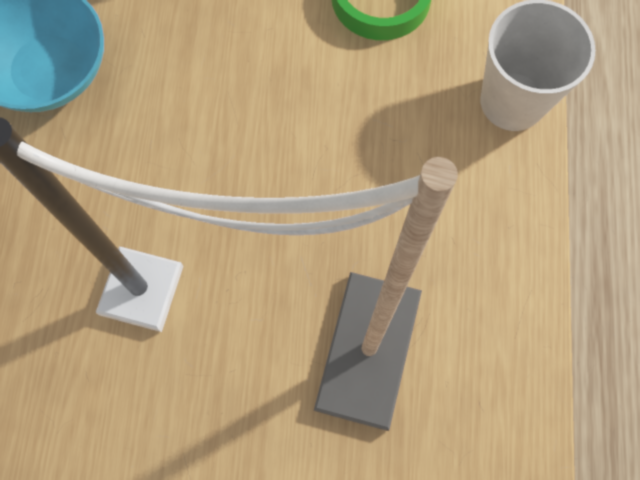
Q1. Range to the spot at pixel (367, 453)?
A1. 597 mm.

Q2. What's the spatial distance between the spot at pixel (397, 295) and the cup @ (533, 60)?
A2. 354 mm.

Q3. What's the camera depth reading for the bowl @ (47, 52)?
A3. 695 mm.

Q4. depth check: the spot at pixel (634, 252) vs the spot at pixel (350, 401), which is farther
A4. The spot at pixel (634, 252).

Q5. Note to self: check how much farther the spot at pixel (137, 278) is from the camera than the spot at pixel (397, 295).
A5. 181 mm.

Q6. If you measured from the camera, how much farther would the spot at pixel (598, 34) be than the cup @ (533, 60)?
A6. 1015 mm.

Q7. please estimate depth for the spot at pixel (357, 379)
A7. 599 mm.

